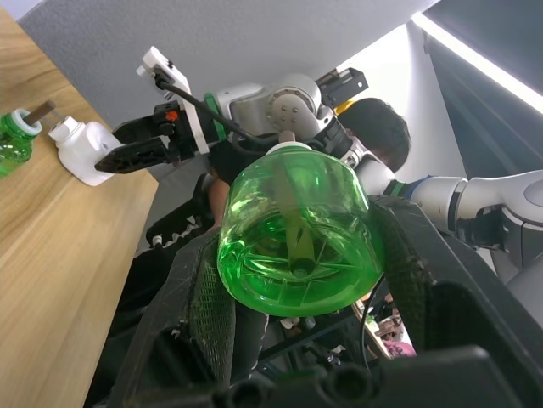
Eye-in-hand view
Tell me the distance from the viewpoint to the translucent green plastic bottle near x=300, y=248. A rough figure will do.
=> 87mm
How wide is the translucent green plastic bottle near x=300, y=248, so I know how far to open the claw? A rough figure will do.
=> 41mm
